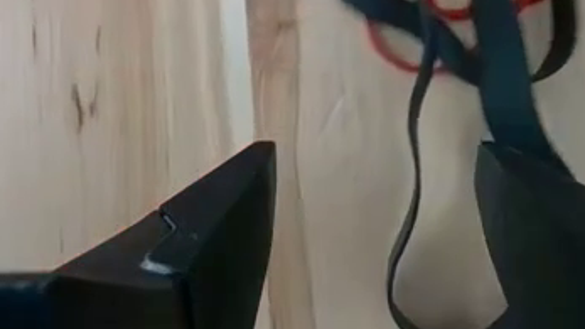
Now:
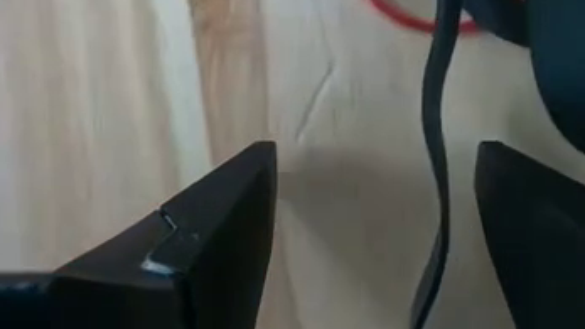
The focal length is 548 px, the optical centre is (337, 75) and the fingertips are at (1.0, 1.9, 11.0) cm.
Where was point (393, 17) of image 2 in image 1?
[390, 60]
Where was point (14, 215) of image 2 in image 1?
[110, 178]
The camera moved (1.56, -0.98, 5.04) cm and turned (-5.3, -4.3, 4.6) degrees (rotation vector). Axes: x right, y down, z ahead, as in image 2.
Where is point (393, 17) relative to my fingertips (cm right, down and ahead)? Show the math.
In image 1: (390, 60)
Lens distortion: small
With the camera's turn undone = (390, 60) rotated by (5.3, 4.3, -4.6) degrees = (429, 3)
Disparity in x = 429 − 393 = 36 px
Pixels from centre = 429 − 337 = 92 px
Depth = (focal length × move right − pixels from centre × move ahead) / disparity = (548 × 1.56 − 92 × 5.04) / 36 = (854.88 − 463.68) / 36 = 391.2 / 36 = 10.9 cm
Right of the camera = (x − centre x) × depth / focal length = (393 − 337) × 10.9 / 548 = 1.1 cm
Down from the camera = (y − centre y) × depth / focal length = (17 − 75) × 10.9 / 548 = -1.2 cm
From the fingertips = (right, down, depth) − fingertips = (1.1, -1.2, 10.9) − (1.0, 1.9, 11.0) = (0.1, -3.1, -0.1) cm
Is that point where the fingertips would close? no
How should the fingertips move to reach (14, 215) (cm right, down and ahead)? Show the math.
In image 1: (110, 178)
Lens distortion: small
With the camera's turn undone = (110, 178) rotated by (5.3, 4.3, -4.6) degrees = (166, 140)
Disparity in x = 166 − 14 = 152 px
Pixels from centre = 166 − 337 = -171 px
Depth = (focal length × move right − pixels from centre × move ahead) / disparity = (548 × 1.56 − (-171) × 5.04) / 152 = (854.88 − (-861.84)) / 152 = 1716.72 / 152 = 11.3 cm
Right of the camera = (x − centre x) × depth / focal length = (14 − 337) × 11.3 / 548 = -6.7 cm
Down from the camera = (y − centre y) × depth / focal length = (215 − 75) × 11.3 / 548 = 2.9 cm
From the fingertips = (right, down, depth) − fingertips = (-6.7, 2.9, 11.3) − (1.0, 1.9, 11.0) = (-7.7, 1.0, 0.3) cm
Is that point where the fingertips would close? no
